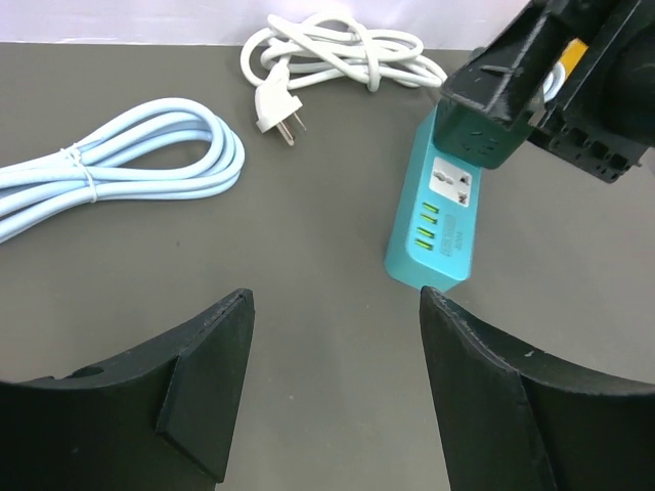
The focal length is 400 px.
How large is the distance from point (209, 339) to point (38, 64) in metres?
0.262

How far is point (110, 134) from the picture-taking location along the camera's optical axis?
0.218 metres

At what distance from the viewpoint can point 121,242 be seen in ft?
0.738

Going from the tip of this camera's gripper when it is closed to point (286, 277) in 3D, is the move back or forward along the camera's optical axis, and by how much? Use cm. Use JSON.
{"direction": "forward", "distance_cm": 10.1}

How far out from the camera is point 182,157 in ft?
0.858

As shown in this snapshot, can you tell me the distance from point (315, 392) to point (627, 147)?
8.69 inches

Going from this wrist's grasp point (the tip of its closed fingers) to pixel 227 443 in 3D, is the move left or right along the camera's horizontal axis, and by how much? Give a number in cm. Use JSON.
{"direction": "left", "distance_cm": 3.2}

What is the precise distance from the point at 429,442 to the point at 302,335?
0.099 metres

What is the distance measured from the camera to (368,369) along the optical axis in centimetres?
24.3

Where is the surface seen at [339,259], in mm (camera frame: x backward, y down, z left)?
(-269, 9, -4)

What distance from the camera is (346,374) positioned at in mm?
237

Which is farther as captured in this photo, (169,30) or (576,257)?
(576,257)

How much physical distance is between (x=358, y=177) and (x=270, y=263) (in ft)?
0.336

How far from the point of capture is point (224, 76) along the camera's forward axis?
11.95 inches

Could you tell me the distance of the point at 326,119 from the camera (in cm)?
32.1

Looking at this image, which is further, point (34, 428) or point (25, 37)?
point (25, 37)

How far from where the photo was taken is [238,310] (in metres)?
0.129

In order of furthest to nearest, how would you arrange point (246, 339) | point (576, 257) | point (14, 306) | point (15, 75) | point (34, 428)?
point (576, 257) > point (15, 75) > point (14, 306) > point (246, 339) > point (34, 428)

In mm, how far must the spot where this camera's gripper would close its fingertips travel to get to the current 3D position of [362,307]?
114

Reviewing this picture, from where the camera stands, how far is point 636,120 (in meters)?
0.182

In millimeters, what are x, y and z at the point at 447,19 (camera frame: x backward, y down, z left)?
(-388, -222, -113)

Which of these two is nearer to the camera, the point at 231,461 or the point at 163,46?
the point at 231,461

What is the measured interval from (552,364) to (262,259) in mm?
193

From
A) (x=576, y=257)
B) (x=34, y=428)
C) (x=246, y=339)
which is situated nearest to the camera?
(x=34, y=428)

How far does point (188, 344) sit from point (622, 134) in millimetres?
221

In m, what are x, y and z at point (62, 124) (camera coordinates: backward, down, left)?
(-0.243, -0.075, 0.166)

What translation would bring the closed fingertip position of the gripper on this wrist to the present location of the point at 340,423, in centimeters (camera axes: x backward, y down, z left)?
(-7.5, 8.1, -0.3)
